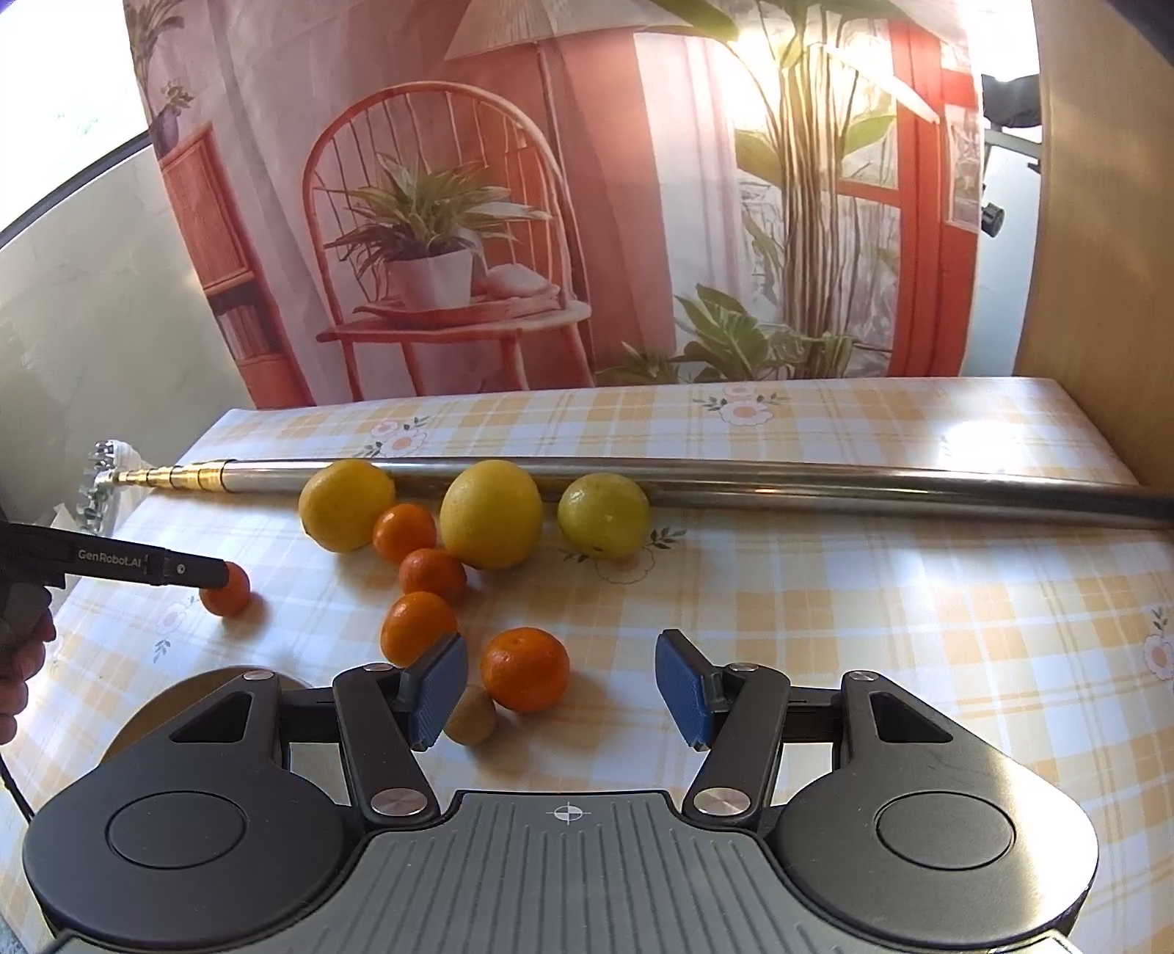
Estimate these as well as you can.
Report the depth value at the yellow-green round fruit at column 605, row 514. Reply in plain English.
The camera depth at the yellow-green round fruit at column 605, row 514 is 10.6 inches.
Does a 1 inch opening suffice to grasp the yellow-green round fruit at column 605, row 514 across its width?
no
At what distance from the camera does the long metal pole at column 731, row 485 appear? Reply in plain English.
The estimated depth of the long metal pole at column 731, row 485 from the camera is 11.4 inches.
